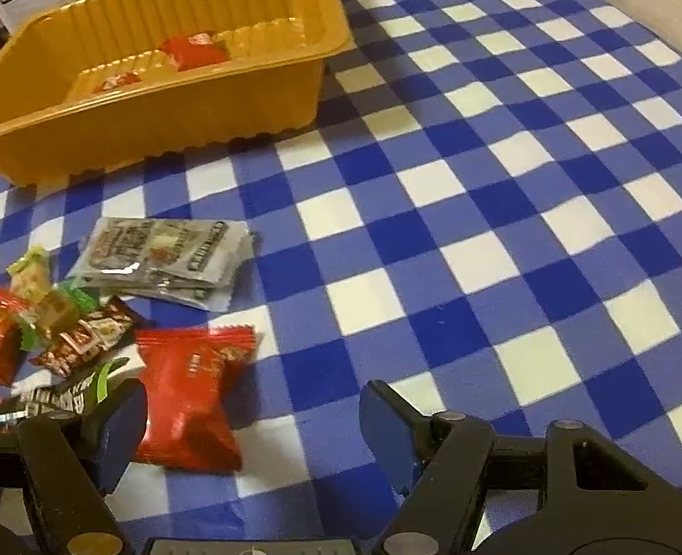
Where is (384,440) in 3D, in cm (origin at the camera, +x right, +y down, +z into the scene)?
(1.0, 3.6, 11.5)

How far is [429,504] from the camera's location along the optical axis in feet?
0.228

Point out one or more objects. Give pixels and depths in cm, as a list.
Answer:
- silver packet (167, 259): 23.3 cm
- orange tray (138, 122): 28.5 cm
- red snack packet (193, 398): 18.2 cm
- blue checked cloth (505, 194): 25.8 cm

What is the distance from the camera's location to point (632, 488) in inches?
2.82

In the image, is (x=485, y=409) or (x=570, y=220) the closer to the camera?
(x=485, y=409)

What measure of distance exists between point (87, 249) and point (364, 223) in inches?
5.44

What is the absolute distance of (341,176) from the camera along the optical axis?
11.12 inches

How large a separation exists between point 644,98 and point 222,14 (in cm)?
32.9

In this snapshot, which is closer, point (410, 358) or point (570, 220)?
point (410, 358)

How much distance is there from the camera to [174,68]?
1.274 feet

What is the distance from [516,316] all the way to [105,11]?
40.2 cm

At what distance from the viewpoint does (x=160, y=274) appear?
9.11 inches

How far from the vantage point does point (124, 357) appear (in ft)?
0.731

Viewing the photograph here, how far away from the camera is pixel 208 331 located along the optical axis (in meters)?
0.219

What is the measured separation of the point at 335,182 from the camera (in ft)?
0.917

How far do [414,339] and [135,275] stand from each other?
0.127 m

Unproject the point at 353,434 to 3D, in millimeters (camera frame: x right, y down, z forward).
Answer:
(6, 58, 194)

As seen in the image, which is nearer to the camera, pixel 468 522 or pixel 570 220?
pixel 468 522
